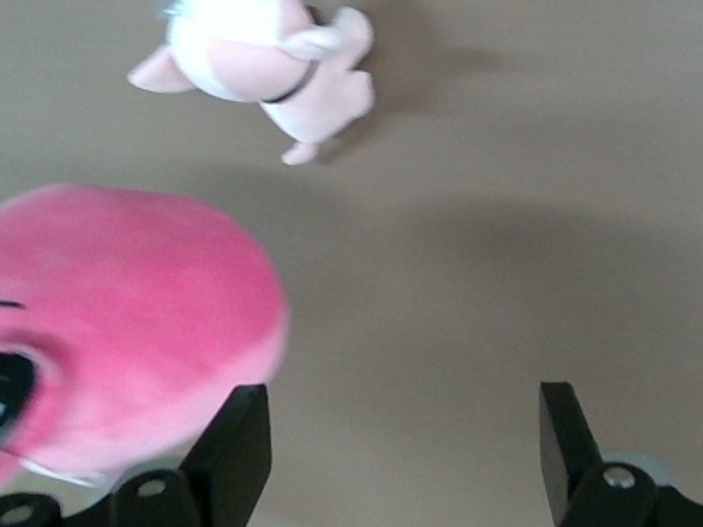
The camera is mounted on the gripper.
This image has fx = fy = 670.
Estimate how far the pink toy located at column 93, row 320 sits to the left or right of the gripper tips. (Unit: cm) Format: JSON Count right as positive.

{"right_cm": -13.4}

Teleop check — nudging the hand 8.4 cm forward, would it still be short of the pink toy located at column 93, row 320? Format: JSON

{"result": true}

